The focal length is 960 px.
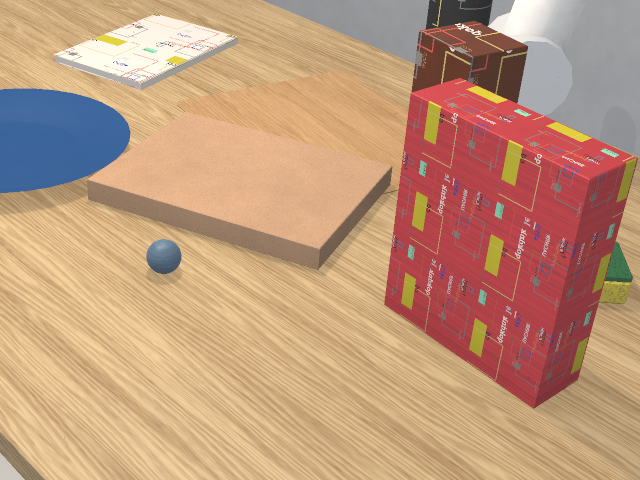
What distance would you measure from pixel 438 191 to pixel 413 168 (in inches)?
1.18

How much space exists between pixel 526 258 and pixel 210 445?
268 millimetres

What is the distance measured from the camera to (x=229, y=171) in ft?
3.258

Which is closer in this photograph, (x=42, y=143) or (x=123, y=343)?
(x=123, y=343)

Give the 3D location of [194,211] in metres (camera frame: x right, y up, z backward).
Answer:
(-0.121, 0.027, -0.921)

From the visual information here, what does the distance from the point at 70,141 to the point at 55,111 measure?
0.224 ft

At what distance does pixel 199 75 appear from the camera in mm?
1267

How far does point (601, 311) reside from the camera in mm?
868

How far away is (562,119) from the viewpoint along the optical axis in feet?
4.978

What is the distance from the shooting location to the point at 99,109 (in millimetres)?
1113

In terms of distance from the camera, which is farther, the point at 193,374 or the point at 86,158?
the point at 86,158

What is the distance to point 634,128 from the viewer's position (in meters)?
1.431

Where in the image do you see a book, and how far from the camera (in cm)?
(146, 51), 129.8 cm

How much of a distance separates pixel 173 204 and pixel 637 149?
80.8cm

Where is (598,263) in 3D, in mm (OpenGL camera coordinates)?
(206, -17, -708)

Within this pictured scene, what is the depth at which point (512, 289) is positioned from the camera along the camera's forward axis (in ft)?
2.385

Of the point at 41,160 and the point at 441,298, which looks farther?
the point at 41,160

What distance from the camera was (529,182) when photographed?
0.682 meters
